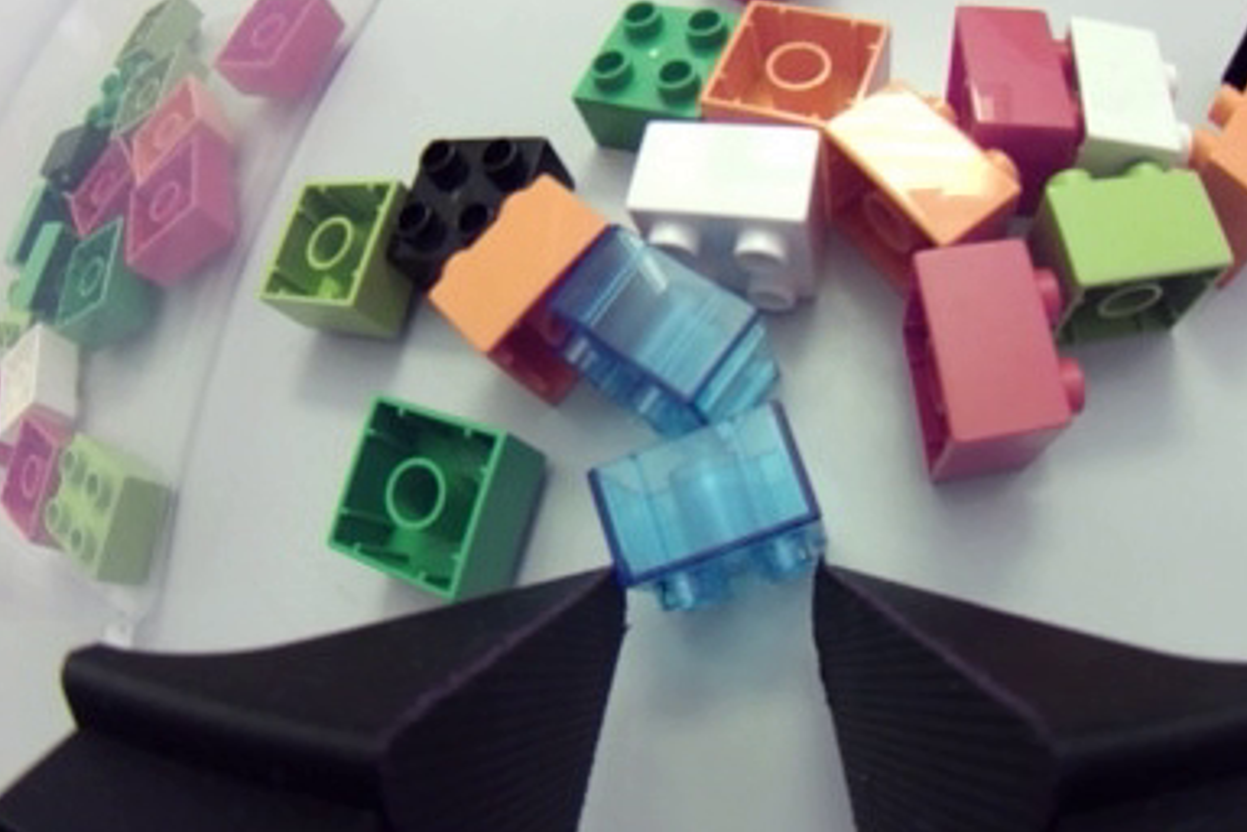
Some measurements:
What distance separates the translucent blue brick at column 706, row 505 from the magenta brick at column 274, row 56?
about 18.1 cm
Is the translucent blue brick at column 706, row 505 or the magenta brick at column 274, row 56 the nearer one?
the translucent blue brick
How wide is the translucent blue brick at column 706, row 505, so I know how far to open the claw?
about 3.0 cm
